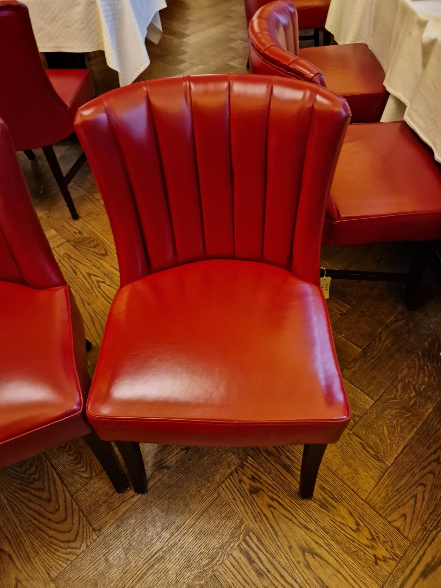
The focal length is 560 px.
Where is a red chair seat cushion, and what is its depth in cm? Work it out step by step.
Position in the image: (219, 360)
Edge pixels: (99, 360), (335, 359)
Span in pixels = sqrt((335 - 99)^2 + (360 - 359)^2) = 236 px
True span ≈ 46.0 cm
Depth = focal length * true span / span in pixels = 560 * 46.0 / 236 = 109.2 cm
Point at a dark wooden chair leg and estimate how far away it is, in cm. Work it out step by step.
Position in the image: (60, 179)
Edge pixels: (46, 145), (76, 219)
Span in pixels = sqrt((76 - 46)^2 + (219 - 145)^2) = 80 px
True span ≈ 27.9 cm
Depth = focal length * true span / span in pixels = 560 * 27.9 / 80 = 195.3 cm
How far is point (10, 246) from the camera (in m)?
1.190
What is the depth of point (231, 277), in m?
1.240
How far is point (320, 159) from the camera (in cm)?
106.9
